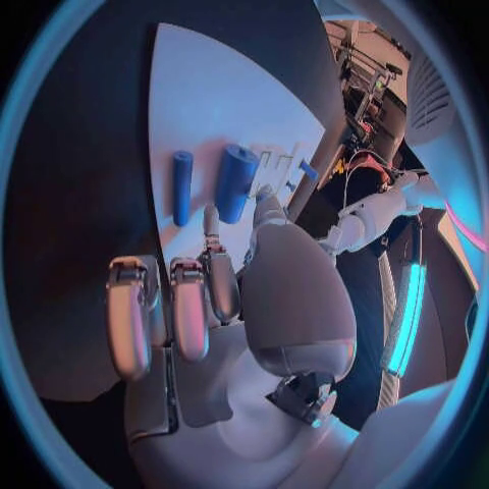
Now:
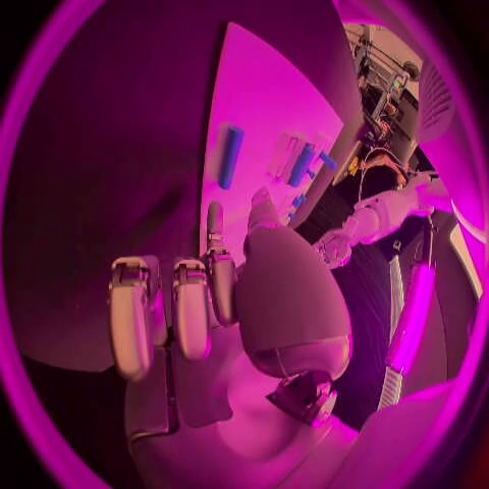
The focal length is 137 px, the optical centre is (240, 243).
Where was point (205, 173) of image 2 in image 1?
[156, 210]
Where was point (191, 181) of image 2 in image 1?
[142, 221]
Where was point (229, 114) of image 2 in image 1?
[175, 138]
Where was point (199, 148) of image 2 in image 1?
[144, 184]
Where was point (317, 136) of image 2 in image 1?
[295, 144]
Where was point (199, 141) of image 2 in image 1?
[142, 176]
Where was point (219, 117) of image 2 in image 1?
[161, 144]
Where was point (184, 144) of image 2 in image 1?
[125, 183]
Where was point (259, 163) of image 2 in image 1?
hidden
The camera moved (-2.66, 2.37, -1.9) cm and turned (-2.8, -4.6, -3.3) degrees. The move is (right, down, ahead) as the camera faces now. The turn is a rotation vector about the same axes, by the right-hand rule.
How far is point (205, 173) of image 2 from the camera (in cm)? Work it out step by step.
Match in image 1: (156, 210)
Lens distortion: too large to triangulate
Estimated depth ≈ 12.5 cm
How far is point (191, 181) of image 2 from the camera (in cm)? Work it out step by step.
Match in image 1: (142, 221)
Lens distortion: too large to triangulate
Estimated depth ≈ 12.5 cm
